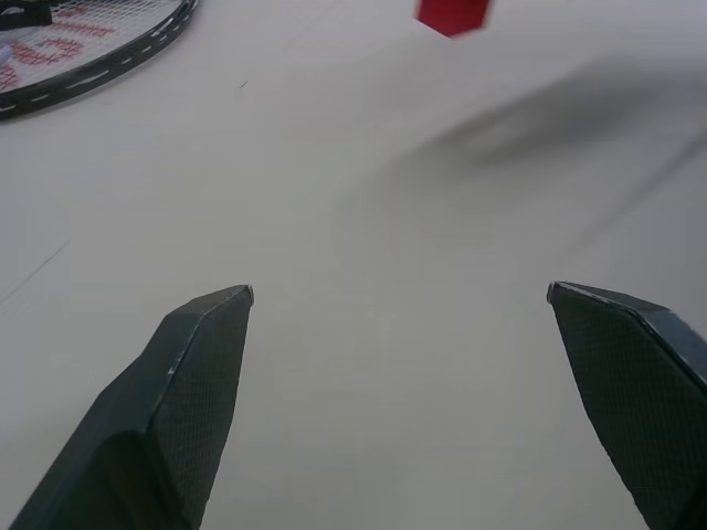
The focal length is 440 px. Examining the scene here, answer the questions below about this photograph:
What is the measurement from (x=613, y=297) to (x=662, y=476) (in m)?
0.032

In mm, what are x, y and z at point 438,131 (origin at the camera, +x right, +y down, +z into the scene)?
(58, -93, 300)

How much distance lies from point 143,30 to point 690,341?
1.975ft

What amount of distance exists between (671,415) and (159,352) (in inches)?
3.06

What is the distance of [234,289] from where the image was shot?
0.097 m

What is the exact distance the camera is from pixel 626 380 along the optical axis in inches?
2.91

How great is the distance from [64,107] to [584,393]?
1.577ft

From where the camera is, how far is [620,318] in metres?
0.076

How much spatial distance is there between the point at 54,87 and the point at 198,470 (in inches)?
19.19

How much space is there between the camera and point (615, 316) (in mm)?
77

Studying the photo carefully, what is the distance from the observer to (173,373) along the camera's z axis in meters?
0.062

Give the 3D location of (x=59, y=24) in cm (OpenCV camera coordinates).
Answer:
(-36.9, -30.4, 53.9)

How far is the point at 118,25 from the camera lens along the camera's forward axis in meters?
0.520

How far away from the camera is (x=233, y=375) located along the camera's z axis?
0.287ft

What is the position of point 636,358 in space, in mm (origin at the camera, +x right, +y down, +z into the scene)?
(47, 15, 71)

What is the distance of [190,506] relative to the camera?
0.065 meters

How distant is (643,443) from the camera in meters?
0.070
